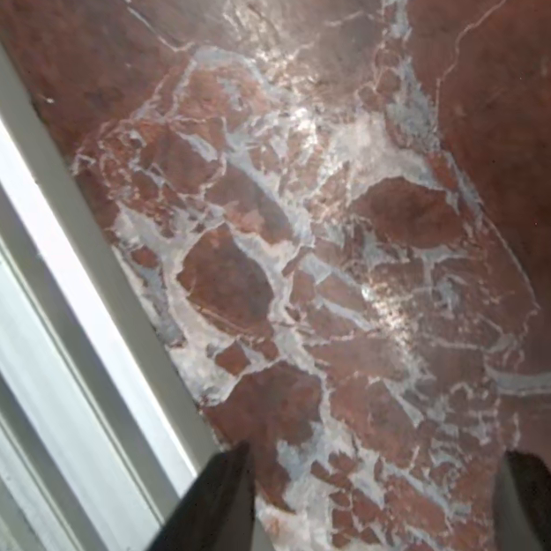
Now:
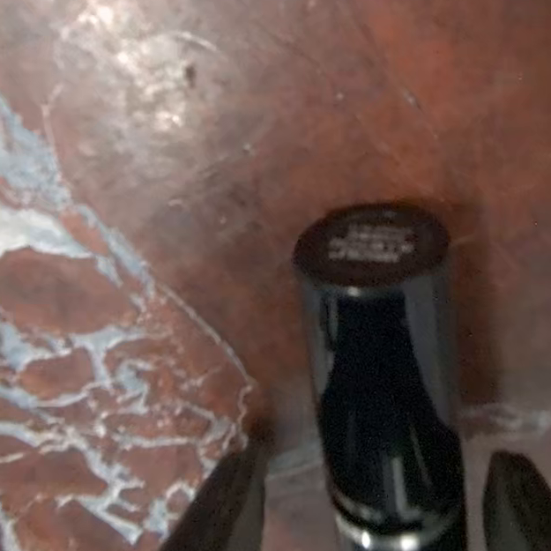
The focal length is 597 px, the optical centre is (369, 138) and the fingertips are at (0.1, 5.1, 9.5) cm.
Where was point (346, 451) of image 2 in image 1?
out of view
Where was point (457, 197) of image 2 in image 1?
out of view
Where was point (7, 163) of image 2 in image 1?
[403, 115]
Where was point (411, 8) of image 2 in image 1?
out of view
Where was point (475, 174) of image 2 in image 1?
out of view
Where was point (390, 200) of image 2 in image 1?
out of view
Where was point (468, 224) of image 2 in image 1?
out of view
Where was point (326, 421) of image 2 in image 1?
out of view
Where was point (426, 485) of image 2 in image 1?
out of view
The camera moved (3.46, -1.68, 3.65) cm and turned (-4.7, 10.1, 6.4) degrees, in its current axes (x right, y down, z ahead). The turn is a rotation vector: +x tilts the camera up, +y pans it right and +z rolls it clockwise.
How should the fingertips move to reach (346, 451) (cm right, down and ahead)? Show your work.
In image 1: out of view, so can't triangulate
Depth by eye ≈ 7.9 cm
Right of the camera ≈ -0.3 cm
Down from the camera ≈ 3.9 cm
From the fingertips = (right, down, depth) − fingertips = (-0.3, 3.9, 7.9) − (0.1, 5.1, 9.5) = (-0.4, -1.2, -1.6) cm
Would the fingertips close on that exact spot? maybe
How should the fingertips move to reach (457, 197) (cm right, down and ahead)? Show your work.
In image 1: out of view, so can't triangulate
Depth by eye ≈ 8.6 cm
Right of the camera = (x − centre x) × depth / focal length = (457 − 369) × 8.6 / 597 = 1.3 cm
Down from the camera = (y − centre y) × depth / focal length = (197 − 138) × 8.6 / 597 = 0.8 cm
From the fingertips = (right, down, depth) − fingertips = (1.3, 0.8, 8.6) − (0.1, 5.1, 9.5) = (1.2, -4.3, -0.9) cm
Would the fingertips close on that exact spot? no
